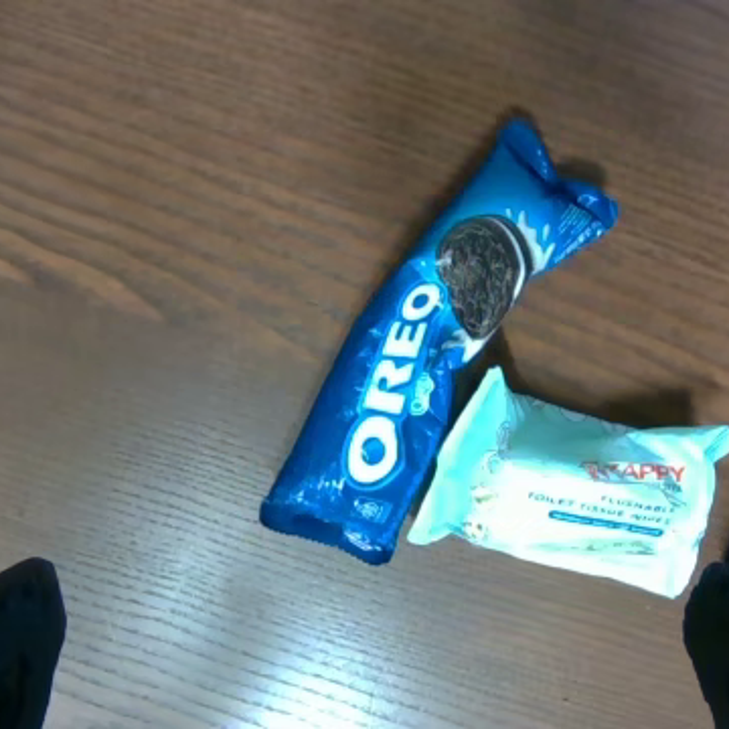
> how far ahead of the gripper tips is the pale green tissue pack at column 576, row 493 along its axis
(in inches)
About 5.6 inches.
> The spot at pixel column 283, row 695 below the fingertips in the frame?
Yes.
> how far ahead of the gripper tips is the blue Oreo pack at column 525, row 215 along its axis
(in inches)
About 7.5 inches.
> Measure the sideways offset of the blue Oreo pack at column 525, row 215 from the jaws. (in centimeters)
It comes to 6.1 centimeters right.
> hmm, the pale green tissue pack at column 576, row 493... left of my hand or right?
It's right for the pale green tissue pack at column 576, row 493.
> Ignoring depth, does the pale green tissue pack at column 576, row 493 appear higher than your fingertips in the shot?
Yes.
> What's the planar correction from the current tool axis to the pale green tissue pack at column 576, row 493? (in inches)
In the gripper's frame, pointing the fingers straight at the pale green tissue pack at column 576, row 493 calls for a shift of 3.2 inches right and 3.5 inches down.
